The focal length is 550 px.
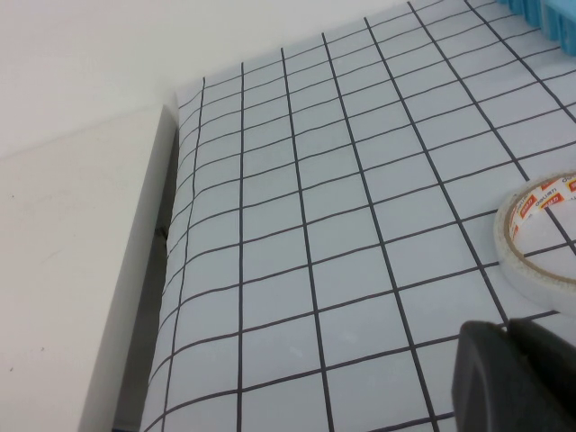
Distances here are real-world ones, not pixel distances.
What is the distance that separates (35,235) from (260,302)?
0.318m

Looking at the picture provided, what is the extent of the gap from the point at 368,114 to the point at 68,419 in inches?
13.23

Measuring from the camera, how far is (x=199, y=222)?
17.87 inches

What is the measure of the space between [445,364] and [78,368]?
25.2 cm

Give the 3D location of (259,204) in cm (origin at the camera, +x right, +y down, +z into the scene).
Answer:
(-2.5, -1.3, 44.2)

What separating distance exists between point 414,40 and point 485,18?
71mm

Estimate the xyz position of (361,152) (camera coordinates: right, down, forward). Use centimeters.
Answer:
(5.8, -5.6, 44.9)

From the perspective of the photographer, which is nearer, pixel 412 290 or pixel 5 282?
pixel 412 290

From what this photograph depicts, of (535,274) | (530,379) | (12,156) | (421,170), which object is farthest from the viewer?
(12,156)

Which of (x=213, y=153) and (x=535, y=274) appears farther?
(x=213, y=153)

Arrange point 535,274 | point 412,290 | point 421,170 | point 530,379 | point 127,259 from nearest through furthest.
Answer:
point 530,379, point 535,274, point 412,290, point 421,170, point 127,259

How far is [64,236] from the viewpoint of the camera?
21.26 inches

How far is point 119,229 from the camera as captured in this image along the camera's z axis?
20.48 inches

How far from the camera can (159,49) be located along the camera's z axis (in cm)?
69.2

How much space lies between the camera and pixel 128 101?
732 millimetres

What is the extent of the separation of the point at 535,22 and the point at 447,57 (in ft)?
0.266

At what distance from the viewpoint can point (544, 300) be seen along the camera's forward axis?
0.276 m

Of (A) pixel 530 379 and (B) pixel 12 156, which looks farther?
(B) pixel 12 156

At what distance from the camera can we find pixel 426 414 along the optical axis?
0.856 feet

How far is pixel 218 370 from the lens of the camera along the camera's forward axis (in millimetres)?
325

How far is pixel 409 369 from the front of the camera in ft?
0.926

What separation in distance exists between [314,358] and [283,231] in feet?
0.399

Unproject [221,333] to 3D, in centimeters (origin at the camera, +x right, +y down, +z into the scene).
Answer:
(-4.3, 7.1, 34.7)
